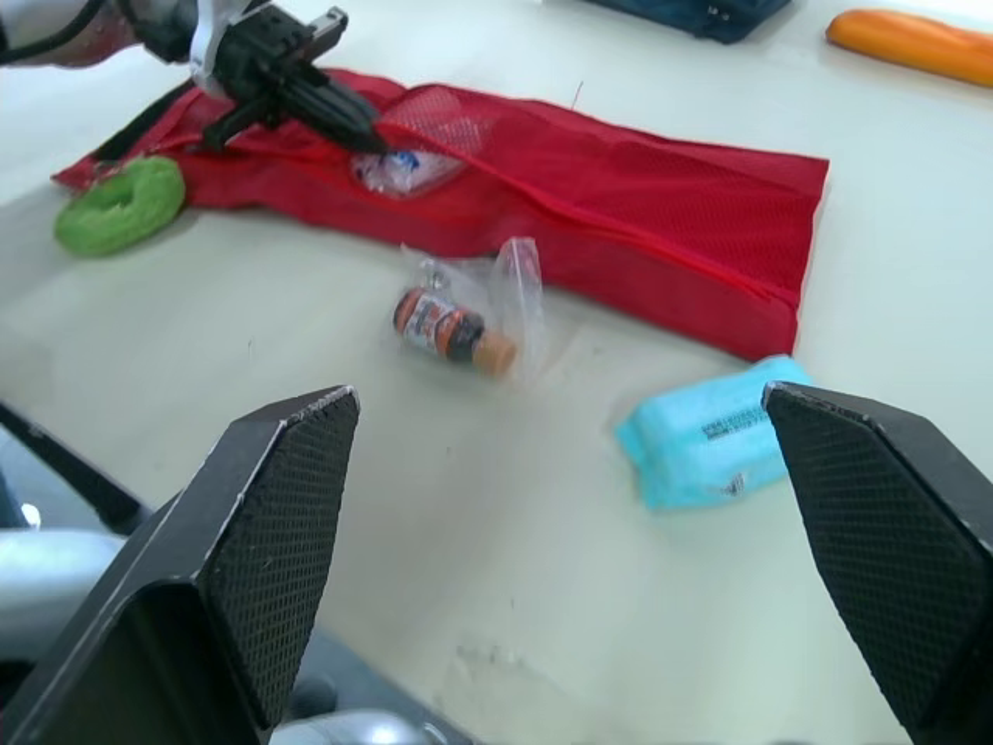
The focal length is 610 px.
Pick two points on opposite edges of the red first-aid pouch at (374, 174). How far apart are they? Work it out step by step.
Actual size ~ 44.2 cm
Opposite edges: (141, 127), (806, 263)
Size in the image = sqrt((806 - 141)**2 + (263 - 127)**2) = 679 px
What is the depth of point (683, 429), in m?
0.253
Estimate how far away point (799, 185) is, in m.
0.381
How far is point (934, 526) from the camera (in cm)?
6.3
